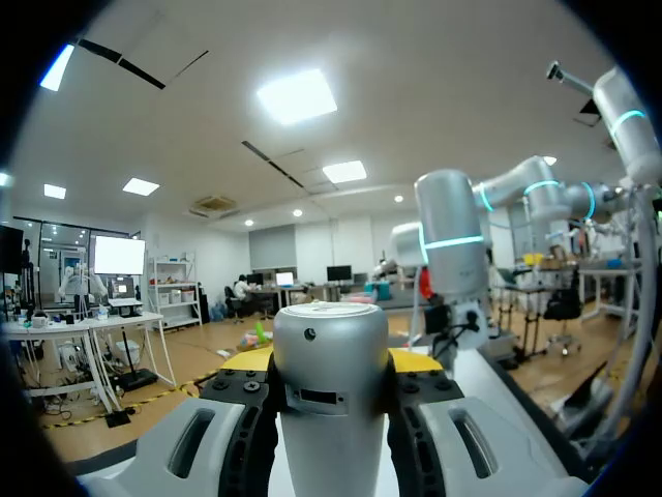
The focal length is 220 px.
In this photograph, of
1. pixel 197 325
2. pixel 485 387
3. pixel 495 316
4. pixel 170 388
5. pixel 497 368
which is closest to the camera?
pixel 485 387

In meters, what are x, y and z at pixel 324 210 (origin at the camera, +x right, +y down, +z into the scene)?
(-0.272, -1.038, 4.944)

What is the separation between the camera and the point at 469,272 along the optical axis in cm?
27.1

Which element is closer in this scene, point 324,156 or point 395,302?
point 395,302

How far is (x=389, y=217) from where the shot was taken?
5.024 metres

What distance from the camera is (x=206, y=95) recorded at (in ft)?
4.371

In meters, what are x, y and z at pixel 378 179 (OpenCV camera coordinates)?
(0.758, -1.384, 3.756)

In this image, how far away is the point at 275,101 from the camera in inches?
61.40

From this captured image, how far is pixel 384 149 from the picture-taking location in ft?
9.025

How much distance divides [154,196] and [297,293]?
3.866 m

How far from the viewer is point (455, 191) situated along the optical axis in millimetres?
276

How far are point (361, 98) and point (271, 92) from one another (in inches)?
34.37

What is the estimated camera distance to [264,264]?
218.03 inches

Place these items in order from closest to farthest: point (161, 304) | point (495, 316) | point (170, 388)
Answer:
point (170, 388) → point (495, 316) → point (161, 304)

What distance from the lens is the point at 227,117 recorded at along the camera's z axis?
1.723 metres

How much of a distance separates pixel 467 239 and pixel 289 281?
5187 mm

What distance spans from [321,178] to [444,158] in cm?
208.4

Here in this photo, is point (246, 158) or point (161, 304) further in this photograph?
point (161, 304)

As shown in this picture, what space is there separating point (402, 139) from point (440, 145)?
597 millimetres

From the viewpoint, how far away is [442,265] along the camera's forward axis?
0.960 ft

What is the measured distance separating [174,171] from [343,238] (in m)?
3.875

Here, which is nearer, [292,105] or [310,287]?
[292,105]

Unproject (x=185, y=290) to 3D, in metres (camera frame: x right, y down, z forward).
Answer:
(-3.383, 0.771, 4.054)
